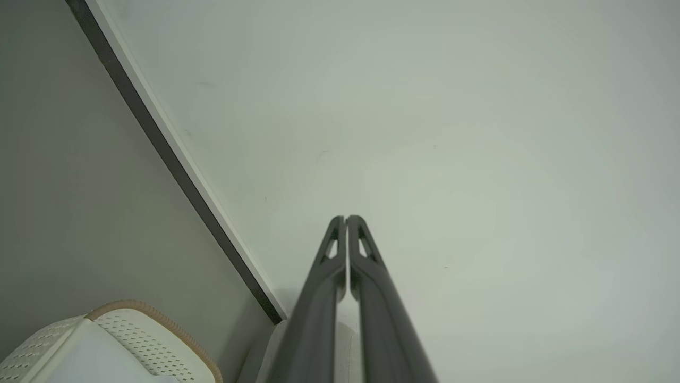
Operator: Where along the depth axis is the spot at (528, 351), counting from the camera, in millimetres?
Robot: About 881 millimetres.
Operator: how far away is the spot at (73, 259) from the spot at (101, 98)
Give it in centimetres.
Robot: About 32.3 centimetres.
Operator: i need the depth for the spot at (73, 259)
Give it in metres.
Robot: About 0.405 metres.
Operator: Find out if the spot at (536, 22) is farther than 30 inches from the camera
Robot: No.
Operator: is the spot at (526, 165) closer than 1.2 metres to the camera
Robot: Yes.
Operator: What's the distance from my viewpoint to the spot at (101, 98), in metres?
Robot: About 0.503 metres.
